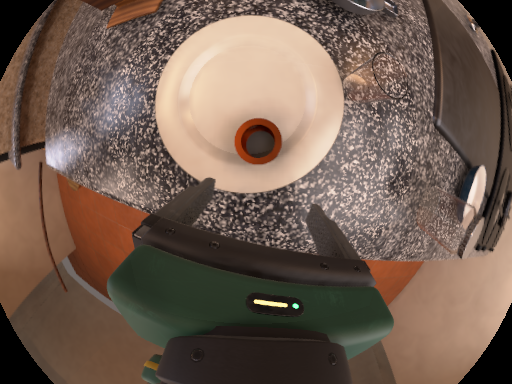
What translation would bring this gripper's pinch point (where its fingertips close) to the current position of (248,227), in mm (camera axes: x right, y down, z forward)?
(-20, 51, 99)

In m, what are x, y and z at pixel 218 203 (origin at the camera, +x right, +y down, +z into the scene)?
(-0.062, 0.019, 0.271)

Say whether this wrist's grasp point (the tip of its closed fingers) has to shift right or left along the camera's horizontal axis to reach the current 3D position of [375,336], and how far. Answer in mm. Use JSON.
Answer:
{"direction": "right", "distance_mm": 37}

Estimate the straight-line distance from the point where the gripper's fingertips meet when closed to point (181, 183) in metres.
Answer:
0.154

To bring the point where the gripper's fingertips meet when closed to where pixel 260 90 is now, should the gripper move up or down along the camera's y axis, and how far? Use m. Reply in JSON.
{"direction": "up", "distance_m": 0.152}

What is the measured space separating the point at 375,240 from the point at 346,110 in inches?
10.60

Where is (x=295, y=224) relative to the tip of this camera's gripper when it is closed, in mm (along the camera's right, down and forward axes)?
(60, 46, 93)

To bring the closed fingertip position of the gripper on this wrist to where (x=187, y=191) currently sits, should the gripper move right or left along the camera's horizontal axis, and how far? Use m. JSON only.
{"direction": "left", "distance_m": 0.064}

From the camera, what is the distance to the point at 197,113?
0.219 metres

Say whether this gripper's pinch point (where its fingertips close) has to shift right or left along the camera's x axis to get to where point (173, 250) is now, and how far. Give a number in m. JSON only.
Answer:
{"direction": "left", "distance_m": 0.038}

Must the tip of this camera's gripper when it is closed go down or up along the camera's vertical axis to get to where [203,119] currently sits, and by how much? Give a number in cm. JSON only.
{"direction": "up", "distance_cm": 11.6}

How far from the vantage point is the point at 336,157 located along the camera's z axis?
0.777ft

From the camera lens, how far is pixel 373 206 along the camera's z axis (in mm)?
261

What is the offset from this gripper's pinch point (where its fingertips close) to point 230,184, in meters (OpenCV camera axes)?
(-0.044, -0.021, 0.056)

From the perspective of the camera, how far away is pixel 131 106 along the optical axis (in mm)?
217

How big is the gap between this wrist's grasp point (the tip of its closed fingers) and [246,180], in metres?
0.063

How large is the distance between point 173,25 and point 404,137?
0.465m

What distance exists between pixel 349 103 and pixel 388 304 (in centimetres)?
345.8

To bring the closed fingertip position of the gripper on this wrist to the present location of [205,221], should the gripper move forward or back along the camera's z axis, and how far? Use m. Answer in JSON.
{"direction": "forward", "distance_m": 0.099}

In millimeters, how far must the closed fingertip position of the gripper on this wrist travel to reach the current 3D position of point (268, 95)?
147
